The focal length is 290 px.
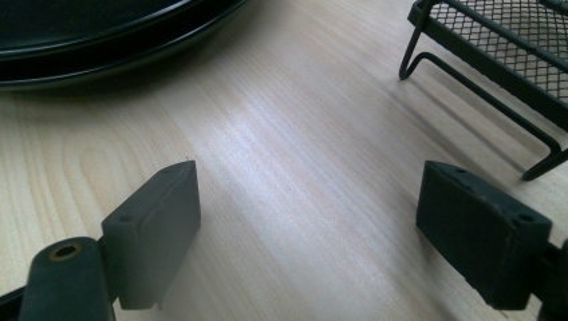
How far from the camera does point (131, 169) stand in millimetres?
113

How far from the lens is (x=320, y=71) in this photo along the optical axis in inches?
5.44

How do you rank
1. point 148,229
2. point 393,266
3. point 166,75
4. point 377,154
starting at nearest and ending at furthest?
point 148,229, point 393,266, point 377,154, point 166,75

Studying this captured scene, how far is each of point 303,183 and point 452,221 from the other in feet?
0.169

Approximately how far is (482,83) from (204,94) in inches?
5.08

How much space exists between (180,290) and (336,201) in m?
0.060

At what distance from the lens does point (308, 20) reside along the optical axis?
15.7cm

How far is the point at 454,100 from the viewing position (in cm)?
12.9

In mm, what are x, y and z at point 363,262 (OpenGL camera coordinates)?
(26, -34, -96)

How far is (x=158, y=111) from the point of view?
0.127 metres

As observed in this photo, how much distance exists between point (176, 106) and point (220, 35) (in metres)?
0.049

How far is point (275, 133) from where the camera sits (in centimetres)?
12.1

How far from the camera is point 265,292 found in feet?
0.301

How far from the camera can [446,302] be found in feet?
0.295

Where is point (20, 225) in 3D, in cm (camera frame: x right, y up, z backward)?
(-9.3, -2.3, -10.3)

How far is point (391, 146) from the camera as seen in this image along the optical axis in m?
0.118

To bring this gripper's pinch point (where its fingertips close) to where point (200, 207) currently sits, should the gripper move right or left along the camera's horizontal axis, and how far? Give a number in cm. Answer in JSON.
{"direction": "left", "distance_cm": 3.9}

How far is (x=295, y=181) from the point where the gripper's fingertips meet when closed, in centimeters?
0.5

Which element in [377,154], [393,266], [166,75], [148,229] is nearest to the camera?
[148,229]

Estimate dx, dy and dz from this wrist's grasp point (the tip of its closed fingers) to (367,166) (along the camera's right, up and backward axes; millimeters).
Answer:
(24, 4, -1)

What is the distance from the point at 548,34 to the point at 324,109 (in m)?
0.129

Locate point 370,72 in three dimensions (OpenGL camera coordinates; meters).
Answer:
(0.041, 0.041, -0.138)

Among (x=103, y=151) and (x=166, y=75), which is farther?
(x=166, y=75)

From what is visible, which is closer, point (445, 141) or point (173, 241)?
point (173, 241)

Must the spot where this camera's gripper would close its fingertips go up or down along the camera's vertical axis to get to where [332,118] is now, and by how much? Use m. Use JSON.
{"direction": "up", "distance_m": 0.024}

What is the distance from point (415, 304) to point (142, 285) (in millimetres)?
78
